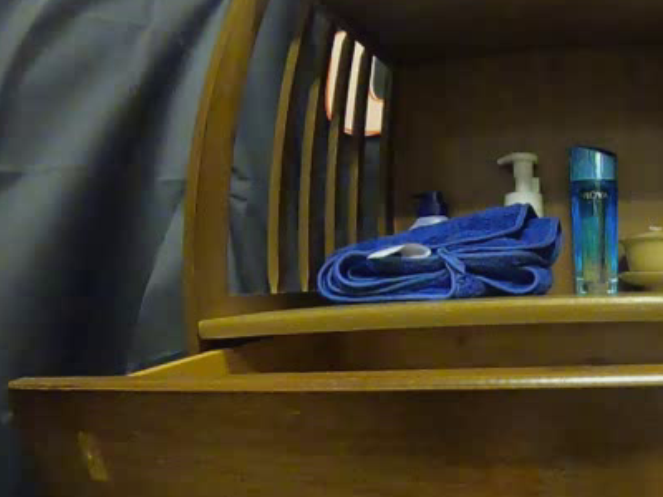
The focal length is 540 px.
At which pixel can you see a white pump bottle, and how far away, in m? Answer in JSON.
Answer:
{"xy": [521, 181], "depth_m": 0.632}

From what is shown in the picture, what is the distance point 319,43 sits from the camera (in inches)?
23.11

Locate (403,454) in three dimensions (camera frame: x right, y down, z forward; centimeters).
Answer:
(1.8, 6.7, 14.6)

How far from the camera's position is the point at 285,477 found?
164mm

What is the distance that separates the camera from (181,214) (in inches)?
47.93

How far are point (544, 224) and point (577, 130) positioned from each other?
0.239m

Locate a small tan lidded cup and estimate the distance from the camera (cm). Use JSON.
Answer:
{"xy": [657, 254], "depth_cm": 49.7}

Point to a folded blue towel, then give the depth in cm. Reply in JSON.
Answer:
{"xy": [441, 259], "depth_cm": 42.4}

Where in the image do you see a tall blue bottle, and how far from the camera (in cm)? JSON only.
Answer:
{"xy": [590, 219], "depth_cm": 55.8}

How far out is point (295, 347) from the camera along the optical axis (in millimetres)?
419

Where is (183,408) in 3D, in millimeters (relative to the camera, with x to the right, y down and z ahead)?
(-59, 61, 191)

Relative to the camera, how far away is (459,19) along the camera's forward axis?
2.055 ft

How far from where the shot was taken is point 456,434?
14.0cm

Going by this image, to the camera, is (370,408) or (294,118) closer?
(370,408)

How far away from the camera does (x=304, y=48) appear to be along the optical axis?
563 millimetres

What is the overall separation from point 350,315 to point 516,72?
533mm

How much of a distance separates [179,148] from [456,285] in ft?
3.333

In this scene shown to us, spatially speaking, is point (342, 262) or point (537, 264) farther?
point (342, 262)

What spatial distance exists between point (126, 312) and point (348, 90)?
66.9 cm

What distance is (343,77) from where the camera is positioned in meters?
0.640

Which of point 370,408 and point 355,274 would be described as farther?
point 355,274

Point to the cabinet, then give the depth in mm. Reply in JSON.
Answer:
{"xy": [219, 146], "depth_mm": 440}
